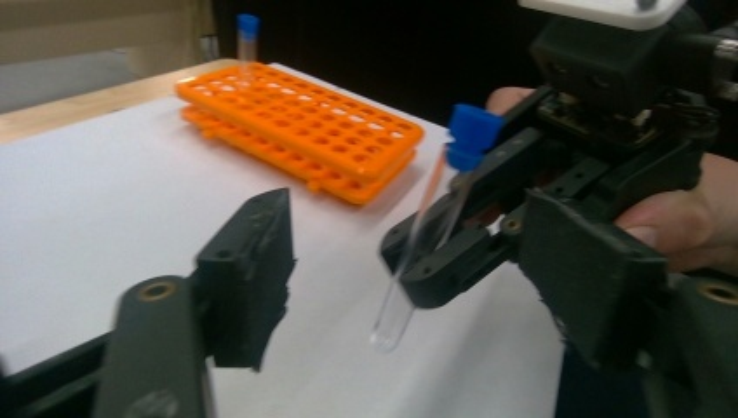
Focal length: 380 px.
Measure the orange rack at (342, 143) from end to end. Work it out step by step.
Real size ≈ 24.7 cm
Opposite edges: (179, 82), (399, 170)
Apparent size = √((399 − 179)² + (170 − 82)²) = 237 px
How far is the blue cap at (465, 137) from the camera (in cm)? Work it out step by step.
Real size ≈ 1.4 cm
Opposite edges: (449, 132), (490, 146)
Apparent size = √((490 − 449)² + (146 − 132)²) = 43 px
Depth = focal length × real size ÷ apparent size = 380 × 1.4 ÷ 43 = 12.4 cm
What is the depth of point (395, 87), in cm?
117.2
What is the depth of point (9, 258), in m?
0.253
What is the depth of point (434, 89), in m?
1.100
